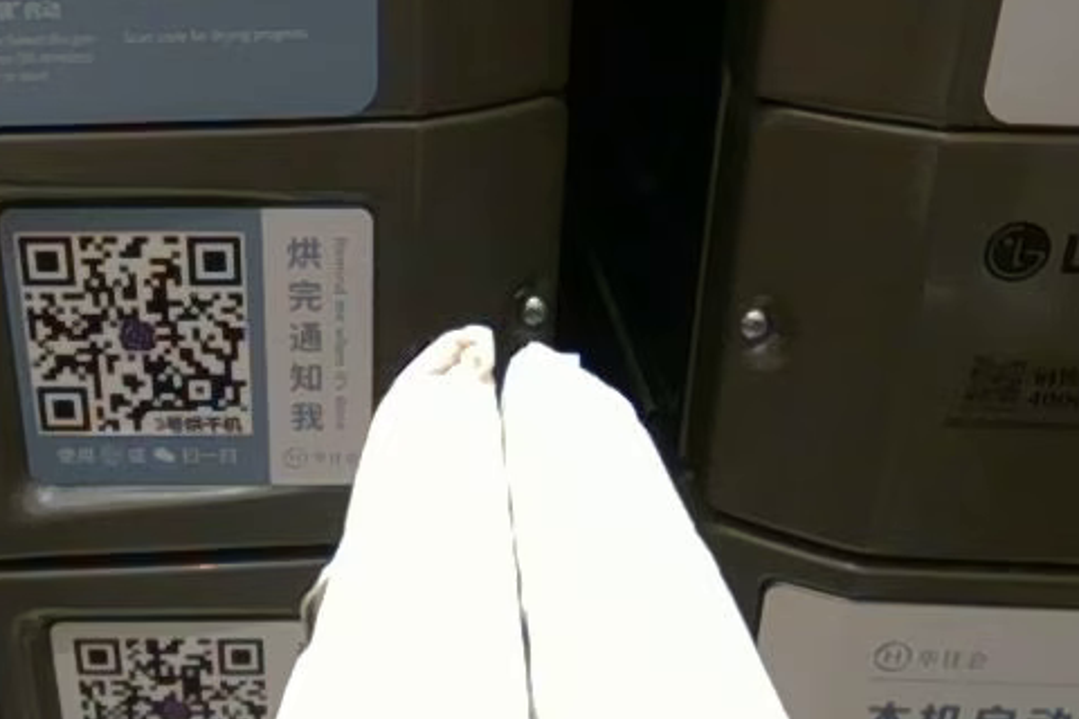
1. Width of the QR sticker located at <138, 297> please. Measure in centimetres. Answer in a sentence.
A grasp on the QR sticker located at <138, 297> requires a jaw opening of about 6.2 centimetres.
